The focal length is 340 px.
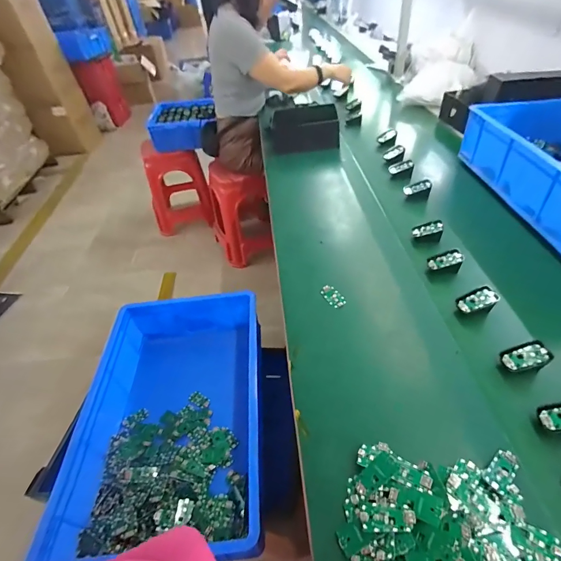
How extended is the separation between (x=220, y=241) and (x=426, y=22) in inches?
58.61

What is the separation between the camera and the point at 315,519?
40.8 cm

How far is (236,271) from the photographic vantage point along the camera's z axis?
1.969 meters

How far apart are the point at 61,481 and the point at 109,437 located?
16.2 centimetres

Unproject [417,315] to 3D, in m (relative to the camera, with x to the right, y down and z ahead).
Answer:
(0.285, 0.074, 0.682)

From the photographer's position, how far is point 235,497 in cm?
69.9

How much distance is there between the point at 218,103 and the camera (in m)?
1.597

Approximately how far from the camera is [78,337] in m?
1.801

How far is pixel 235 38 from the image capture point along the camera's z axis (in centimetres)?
142.9

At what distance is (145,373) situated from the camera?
0.979 m

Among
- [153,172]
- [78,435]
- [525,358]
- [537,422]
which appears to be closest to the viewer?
[537,422]

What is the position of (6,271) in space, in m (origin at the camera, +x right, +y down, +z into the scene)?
(-1.650, -0.032, 2.186)

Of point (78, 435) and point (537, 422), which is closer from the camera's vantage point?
point (537, 422)

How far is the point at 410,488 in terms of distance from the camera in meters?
0.401

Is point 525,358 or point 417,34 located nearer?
point 525,358

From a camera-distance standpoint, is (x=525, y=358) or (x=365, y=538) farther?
(x=525, y=358)

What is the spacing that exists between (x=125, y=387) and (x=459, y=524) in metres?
0.848

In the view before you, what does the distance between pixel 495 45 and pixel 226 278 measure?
5.406ft

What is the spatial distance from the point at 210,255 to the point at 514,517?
1.941m

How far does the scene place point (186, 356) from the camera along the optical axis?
102.0 centimetres

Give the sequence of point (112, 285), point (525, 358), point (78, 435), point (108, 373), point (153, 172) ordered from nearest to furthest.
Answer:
point (525, 358)
point (78, 435)
point (108, 373)
point (112, 285)
point (153, 172)

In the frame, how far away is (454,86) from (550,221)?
2.983ft

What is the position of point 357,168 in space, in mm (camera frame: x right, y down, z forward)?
(249, -348, 1122)
